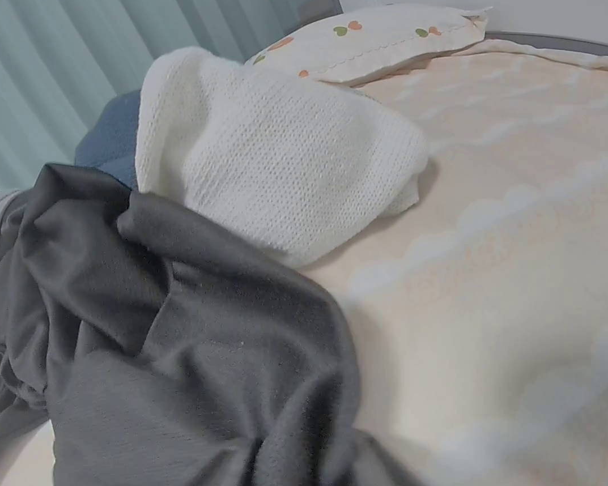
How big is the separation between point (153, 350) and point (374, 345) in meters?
0.100

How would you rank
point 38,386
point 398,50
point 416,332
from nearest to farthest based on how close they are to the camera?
1. point 416,332
2. point 38,386
3. point 398,50

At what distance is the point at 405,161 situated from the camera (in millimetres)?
135

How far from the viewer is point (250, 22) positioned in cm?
111.8

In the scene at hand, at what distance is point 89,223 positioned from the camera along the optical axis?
132 millimetres

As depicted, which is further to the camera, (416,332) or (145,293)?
(145,293)

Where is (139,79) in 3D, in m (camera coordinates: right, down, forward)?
(-0.680, -0.715, 1.072)

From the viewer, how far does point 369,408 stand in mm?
83

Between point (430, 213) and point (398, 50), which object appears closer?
point (430, 213)

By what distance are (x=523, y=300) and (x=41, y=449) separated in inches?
8.96

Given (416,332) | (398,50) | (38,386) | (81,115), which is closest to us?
(416,332)

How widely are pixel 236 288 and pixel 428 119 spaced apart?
20.4cm

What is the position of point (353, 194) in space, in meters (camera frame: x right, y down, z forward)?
(0.022, -0.021, 0.128)

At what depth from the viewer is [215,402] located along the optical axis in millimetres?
115

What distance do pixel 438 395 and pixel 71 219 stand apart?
186 millimetres

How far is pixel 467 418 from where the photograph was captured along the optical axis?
0.205ft

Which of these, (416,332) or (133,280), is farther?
(133,280)

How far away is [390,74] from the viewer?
422 millimetres

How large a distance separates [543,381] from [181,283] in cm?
15.1

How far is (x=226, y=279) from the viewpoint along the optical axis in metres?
0.149

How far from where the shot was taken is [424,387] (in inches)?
2.91

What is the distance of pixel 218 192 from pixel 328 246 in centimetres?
5.3

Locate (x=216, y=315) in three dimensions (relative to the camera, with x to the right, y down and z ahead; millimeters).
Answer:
(-47, 38, 149)
